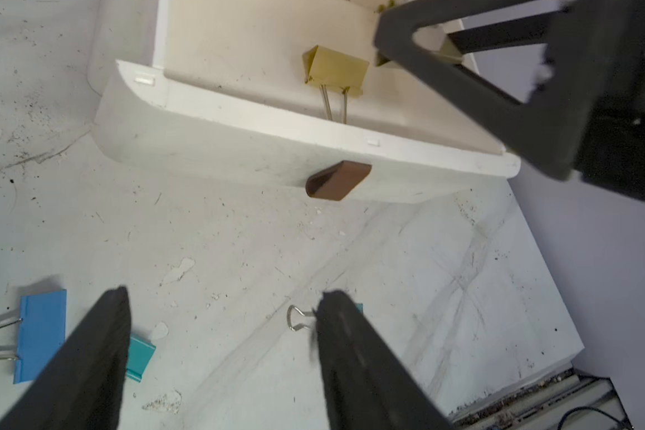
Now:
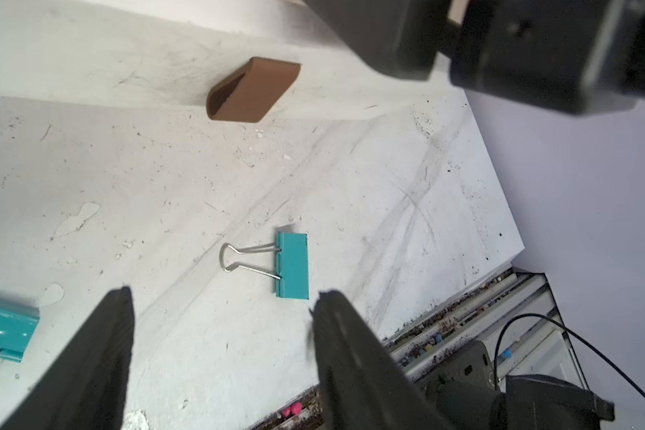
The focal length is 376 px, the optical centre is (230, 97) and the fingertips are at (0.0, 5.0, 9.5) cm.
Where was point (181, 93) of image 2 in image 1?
[289, 178]
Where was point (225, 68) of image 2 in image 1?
[323, 165]
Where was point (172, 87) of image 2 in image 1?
[285, 174]
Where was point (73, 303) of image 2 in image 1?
[174, 341]
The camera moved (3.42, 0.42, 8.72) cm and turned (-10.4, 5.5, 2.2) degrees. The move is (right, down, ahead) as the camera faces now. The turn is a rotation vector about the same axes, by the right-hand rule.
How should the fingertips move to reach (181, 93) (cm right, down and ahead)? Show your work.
Match in image 1: (289, 178)
Lens distortion: small
Without the rotation = (289, 178) rotated by (10.4, -5.5, -2.2) degrees = (253, 106)
Parallax in x = 253 - 181 = 72 px
Pixels from centre = 253 - 230 = 23 px
Depth = (focal length * move right - pixels from centre * move ahead) / parallax = (376 * 3.42 - 23 * 8.72) / 72 = (1285.92 - 200.56) / 72 = 1085.36 / 72 = 15.1 cm
Right of the camera = (x - centre x) * depth / focal length = (181 - 230) * 15.1 / 376 = -2.0 cm
Down from the camera = (y - centre y) * depth / focal length = (93 - 97) * 15.1 / 376 = -0.2 cm
From the fingertips = (right, down, depth) - fingertips = (-2.0, -0.2, 15.1) - (0.0, 5.0, 9.5) = (-2.0, -5.2, 5.6) cm
Between the fingers? no
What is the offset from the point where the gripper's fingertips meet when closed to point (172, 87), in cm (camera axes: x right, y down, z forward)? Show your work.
Match in image 1: (285, 174)
Lens distortion: small
Without the rotation = (285, 174) rotated by (10.4, -5.5, -2.2) degrees = (249, 103)
Parallax in x = 249 - 172 = 77 px
Pixels from centre = 249 - 230 = 19 px
Depth = (focal length * move right - pixels from centre * move ahead) / parallax = (376 * 3.42 - 19 * 8.72) / 77 = (1285.92 - 165.68) / 77 = 1120.24 / 77 = 14.5 cm
Right of the camera = (x - centre x) * depth / focal length = (172 - 230) * 14.5 / 376 = -2.2 cm
Down from the camera = (y - centre y) * depth / focal length = (87 - 97) * 14.5 / 376 = -0.4 cm
From the fingertips = (right, down, depth) - fingertips = (-2.2, -0.4, 14.5) - (0.0, 5.0, 9.5) = (-2.2, -5.4, 5.0) cm
Between the fingers? no
